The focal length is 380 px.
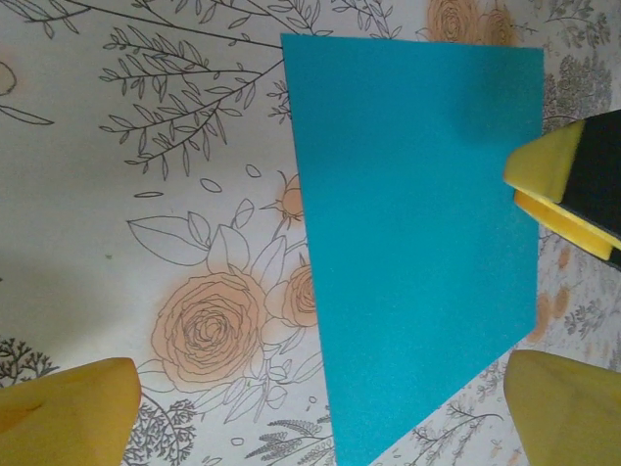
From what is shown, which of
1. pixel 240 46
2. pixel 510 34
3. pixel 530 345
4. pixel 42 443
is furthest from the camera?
pixel 530 345

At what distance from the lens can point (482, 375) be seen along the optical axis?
0.805 ft

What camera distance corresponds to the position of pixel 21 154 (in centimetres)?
9.2

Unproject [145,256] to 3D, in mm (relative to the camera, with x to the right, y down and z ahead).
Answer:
(-49, 7, 113)

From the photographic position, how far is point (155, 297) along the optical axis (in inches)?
4.56

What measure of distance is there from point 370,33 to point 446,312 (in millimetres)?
146

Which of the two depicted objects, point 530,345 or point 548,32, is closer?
point 548,32

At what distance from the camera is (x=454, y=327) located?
217mm

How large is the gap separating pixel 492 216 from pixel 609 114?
0.087 m

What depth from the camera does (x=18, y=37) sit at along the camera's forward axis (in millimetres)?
89

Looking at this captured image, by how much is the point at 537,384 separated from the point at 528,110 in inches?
8.14

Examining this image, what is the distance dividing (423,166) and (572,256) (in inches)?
8.36

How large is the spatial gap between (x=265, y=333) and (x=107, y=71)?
0.097 metres

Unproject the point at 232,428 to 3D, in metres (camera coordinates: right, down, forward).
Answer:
(-0.028, 0.071, 0.138)

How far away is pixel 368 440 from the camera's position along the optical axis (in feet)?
0.608

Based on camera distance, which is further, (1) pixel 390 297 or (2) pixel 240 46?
(1) pixel 390 297

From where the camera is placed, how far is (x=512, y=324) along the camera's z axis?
26.1 cm

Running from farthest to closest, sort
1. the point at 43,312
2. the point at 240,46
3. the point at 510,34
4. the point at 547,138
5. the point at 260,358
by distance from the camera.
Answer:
the point at 510,34
the point at 547,138
the point at 260,358
the point at 240,46
the point at 43,312

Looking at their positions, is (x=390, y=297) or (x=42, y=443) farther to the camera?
(x=390, y=297)

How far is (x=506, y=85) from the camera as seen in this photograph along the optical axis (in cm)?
21.5

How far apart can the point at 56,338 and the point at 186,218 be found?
0.155ft

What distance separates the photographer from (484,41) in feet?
0.647

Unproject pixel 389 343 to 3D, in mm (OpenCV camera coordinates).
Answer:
(38, 53, 185)
